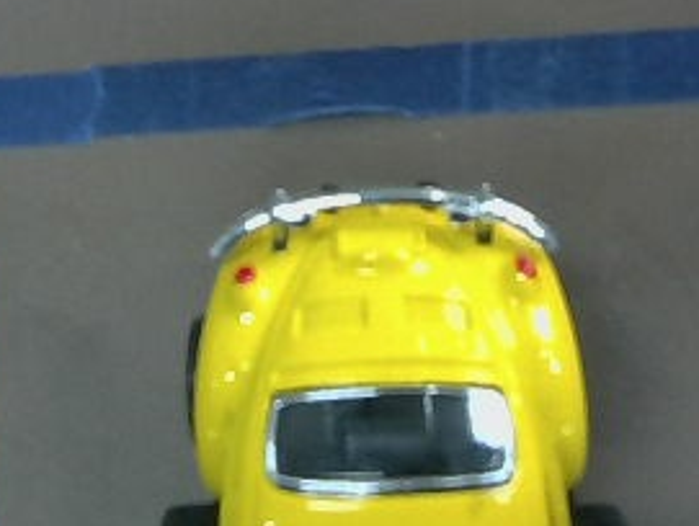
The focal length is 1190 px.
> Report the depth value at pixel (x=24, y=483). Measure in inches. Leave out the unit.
7.0
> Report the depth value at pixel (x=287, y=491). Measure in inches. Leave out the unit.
5.2
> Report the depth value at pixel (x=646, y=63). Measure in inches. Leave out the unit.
6.3
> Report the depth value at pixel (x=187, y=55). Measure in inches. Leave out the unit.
6.4
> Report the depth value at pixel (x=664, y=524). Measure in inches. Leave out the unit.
7.0
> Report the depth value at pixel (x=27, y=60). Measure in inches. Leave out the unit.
6.4
